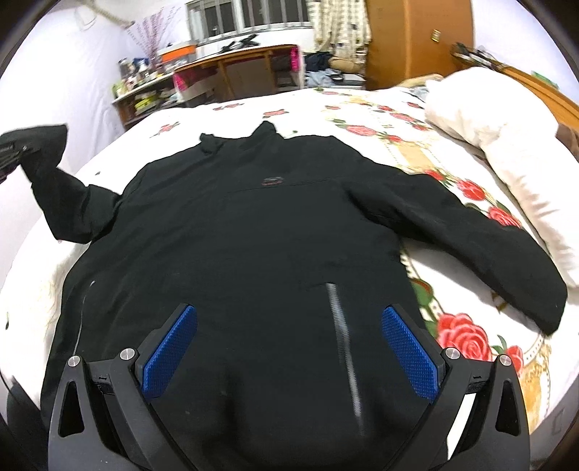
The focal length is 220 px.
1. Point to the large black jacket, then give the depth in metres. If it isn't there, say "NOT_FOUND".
x=253, y=236, 0.275m
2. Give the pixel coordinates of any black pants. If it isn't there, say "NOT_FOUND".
NOT_FOUND
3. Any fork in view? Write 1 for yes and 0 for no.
0
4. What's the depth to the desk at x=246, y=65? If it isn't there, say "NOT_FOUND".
1.422m
